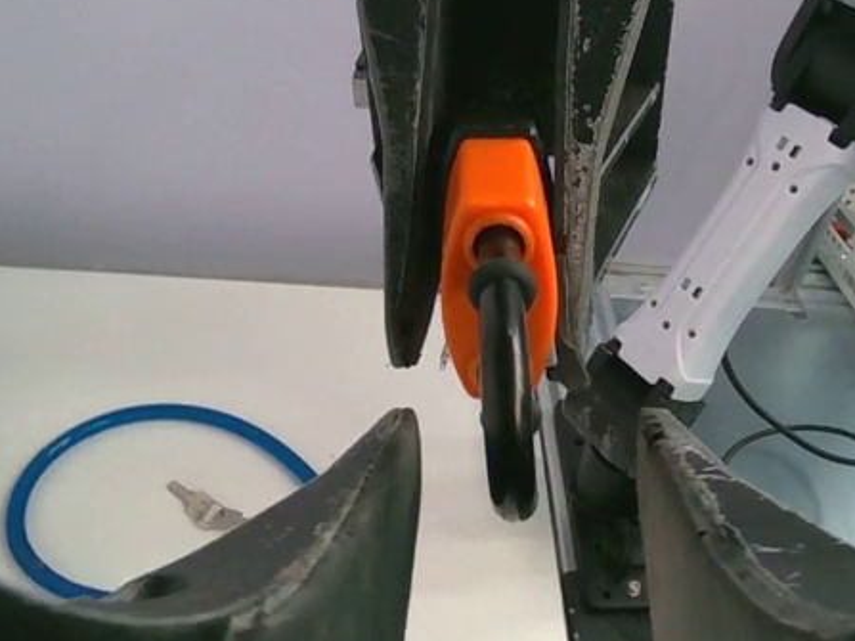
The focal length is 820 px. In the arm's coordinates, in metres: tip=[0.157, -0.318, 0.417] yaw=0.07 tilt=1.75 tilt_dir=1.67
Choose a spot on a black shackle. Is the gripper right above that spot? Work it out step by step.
Black shackle: at (507, 410)
Spot straight below the gripper: (529, 424)
Error right in the image ~ -0.007 m
Error up in the image ~ -0.023 m
Image right, in the arm's axes = (cos(yaw), sin(yaw)) = (cos(0.07), sin(0.07)) = (0.998, 0.070)
Image up, in the arm's axes = (-sin(yaw), cos(yaw)) = (-0.070, 0.998)
Move = error right * image right + error up * image up = -0.007 * (0.998, 0.070) + (-0.023) * (-0.070, 0.998) = (-0.005, -0.023) m
Target = tip + move = (0.157, -0.318) + (-0.005, -0.023) = (0.152, -0.341) m
Length of the move = sqrt((-0.005)**2 + (-0.023)**2) = 0.024 m
Lined up (within 0.02 m)? 0.024 >= 0.02, so no
